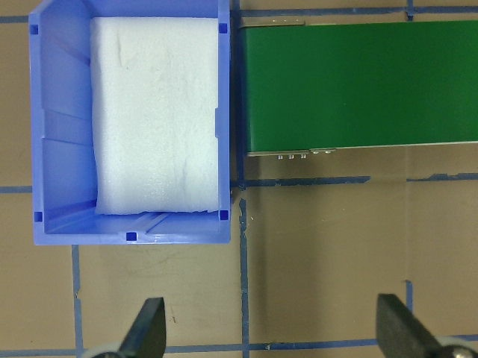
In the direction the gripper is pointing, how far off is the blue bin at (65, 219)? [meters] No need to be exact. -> Approximately 0.23 m.
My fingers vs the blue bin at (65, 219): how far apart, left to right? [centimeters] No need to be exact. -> Looks like 21 cm to the left.
